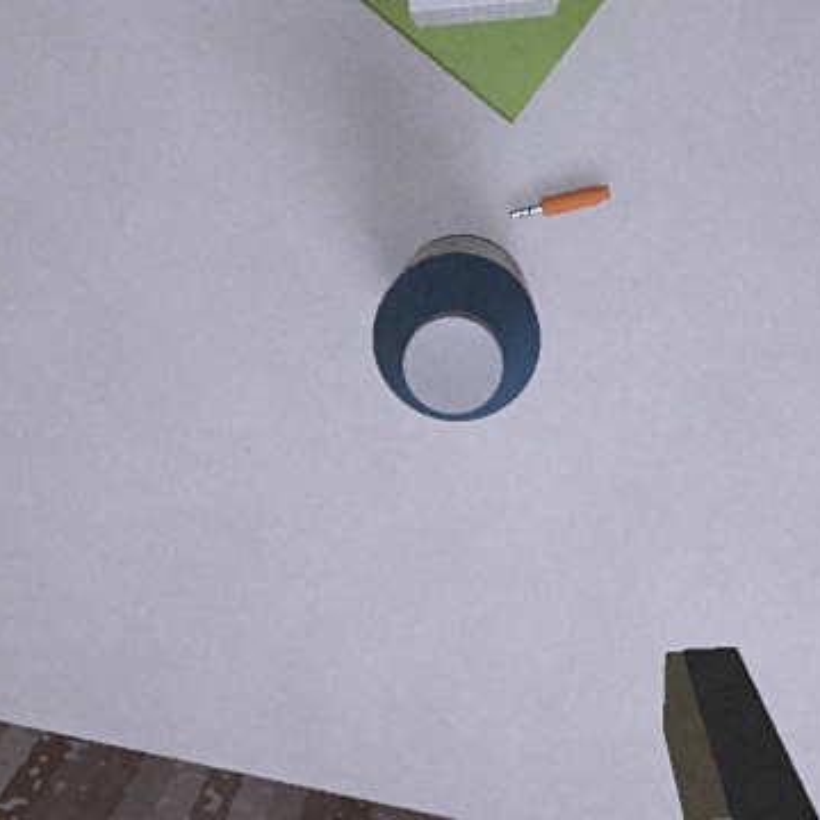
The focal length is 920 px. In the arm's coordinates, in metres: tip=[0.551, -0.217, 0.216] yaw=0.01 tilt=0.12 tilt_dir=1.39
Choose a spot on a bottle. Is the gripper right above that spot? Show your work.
Bottle: pixel (454, 338)
Going straight down, the gripper lands at: (416, 368)
Error right in the image ≈ 0.012 m
Error up in the image ≈ 0.009 m
Image right, in the arm's axes = (cos(yaw), sin(yaw)) = (cos(0.01), sin(0.01)) = (1.000, 0.010)
Image up, in the arm's axes = (-sin(yaw), cos(yaw)) = (-0.010, 1.000)
Move = error right * image right + error up * image up = 0.012 * (1.000, 0.010) + 0.009 * (-0.010, 1.000) = (0.012, 0.009) m
New position = tip + move = (0.551, -0.217) + (0.012, 0.009) = (0.563, -0.208) m
Length of the move = sqrt(0.012^2 + 0.009^2) = 0.015 m
Lined up (within 0.02 m)? 0.015 < 0.02, so yes
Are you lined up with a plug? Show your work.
Plug: pixel (566, 201)
Going straight down, the gripper lands at: (416, 368)
Error right in the image ≈ 0.057 m
Error up in the image ≈ 0.041 m
Image right, in the arm's axes = (cos(yaw), sin(yaw)) = (cos(0.01), sin(0.01)) = (1.000, 0.010)
Image up, in the arm's axes = (-sin(yaw), cos(yaw)) = (-0.010, 1.000)
Move = error right * image right + error up * image up = 0.057 * (1.000, 0.010) + 0.041 * (-0.010, 1.000) = (0.057, 0.042) m
New position = tip + move = (0.551, -0.217) + (0.057, 0.042) = (0.608, -0.175) m
Length of the move = sqrt(0.057^2 + 0.042^2) = 0.071 m
Lined up (within 0.02 m)? 0.071 >= 0.02, so no
